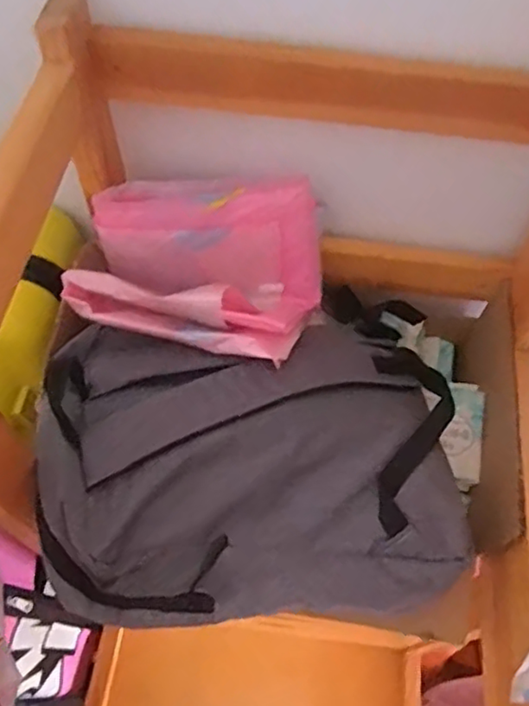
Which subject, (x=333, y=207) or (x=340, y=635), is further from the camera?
(x=340, y=635)

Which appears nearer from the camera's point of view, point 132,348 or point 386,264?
point 132,348

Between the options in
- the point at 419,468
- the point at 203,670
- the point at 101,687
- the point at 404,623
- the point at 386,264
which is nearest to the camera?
the point at 419,468

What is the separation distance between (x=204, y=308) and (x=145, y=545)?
234mm

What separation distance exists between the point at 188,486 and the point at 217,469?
0.104 ft

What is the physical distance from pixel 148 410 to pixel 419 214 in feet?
1.438

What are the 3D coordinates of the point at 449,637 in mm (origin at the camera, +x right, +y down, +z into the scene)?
(207, 317, 691)

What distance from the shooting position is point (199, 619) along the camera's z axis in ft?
1.849

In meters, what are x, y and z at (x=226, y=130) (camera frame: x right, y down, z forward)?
(-0.040, -0.233, 0.644)

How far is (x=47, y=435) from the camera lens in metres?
0.572

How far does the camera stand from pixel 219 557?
1.929 feet

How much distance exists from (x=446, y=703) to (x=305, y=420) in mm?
800

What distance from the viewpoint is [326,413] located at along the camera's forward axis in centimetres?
62.1

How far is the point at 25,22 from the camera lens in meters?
0.528

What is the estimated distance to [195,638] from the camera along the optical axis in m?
1.082

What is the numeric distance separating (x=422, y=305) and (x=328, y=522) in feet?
1.384

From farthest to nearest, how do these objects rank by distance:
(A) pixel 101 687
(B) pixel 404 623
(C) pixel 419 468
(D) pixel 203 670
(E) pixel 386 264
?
1. (D) pixel 203 670
2. (A) pixel 101 687
3. (E) pixel 386 264
4. (B) pixel 404 623
5. (C) pixel 419 468

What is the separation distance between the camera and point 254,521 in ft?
1.965

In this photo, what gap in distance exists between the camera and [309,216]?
705 millimetres

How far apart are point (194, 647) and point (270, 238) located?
0.761 metres

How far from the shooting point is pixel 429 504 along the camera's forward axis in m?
0.612

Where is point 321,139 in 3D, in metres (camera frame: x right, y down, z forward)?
(0.061, -0.230, 0.662)

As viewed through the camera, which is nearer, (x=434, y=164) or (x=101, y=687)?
(x=434, y=164)
